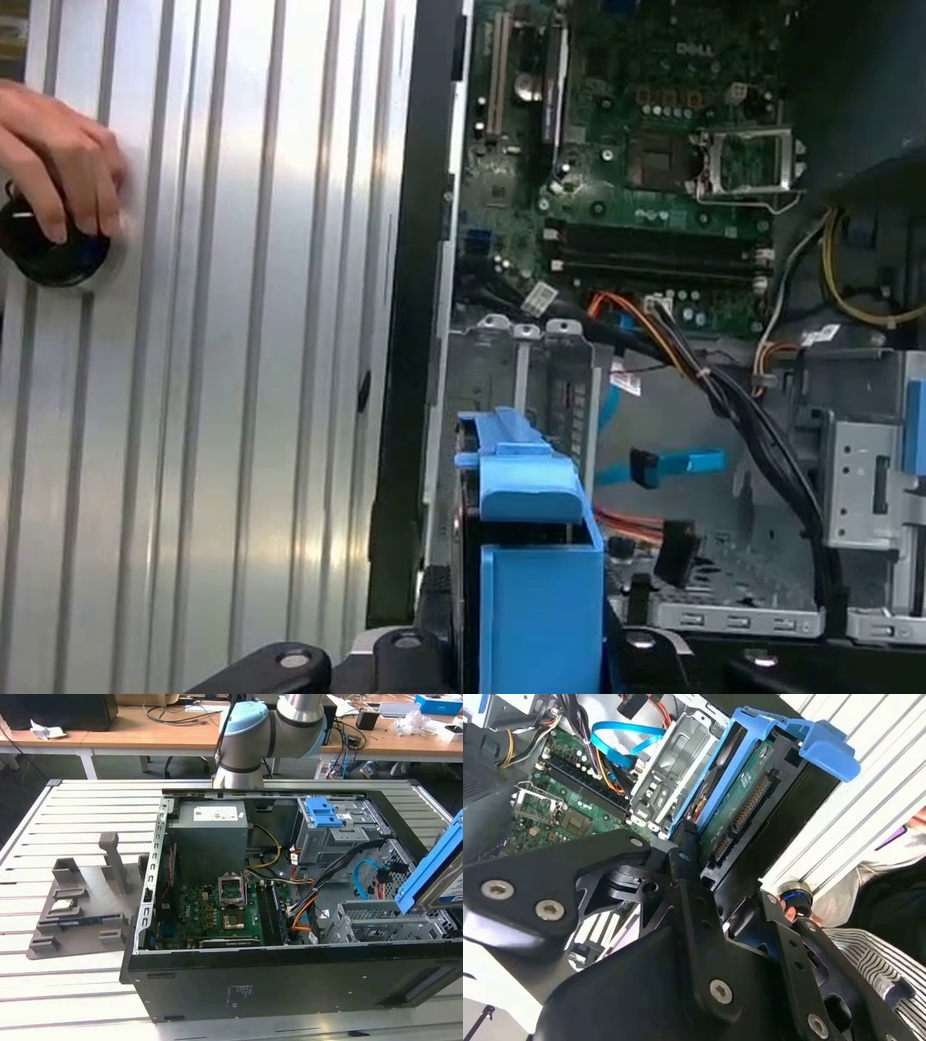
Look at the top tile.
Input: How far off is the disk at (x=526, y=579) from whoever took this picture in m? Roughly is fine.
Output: 0.11 metres
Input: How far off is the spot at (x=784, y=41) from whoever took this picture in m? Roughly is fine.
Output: 0.47 metres
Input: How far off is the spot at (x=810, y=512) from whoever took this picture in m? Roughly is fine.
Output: 0.35 metres
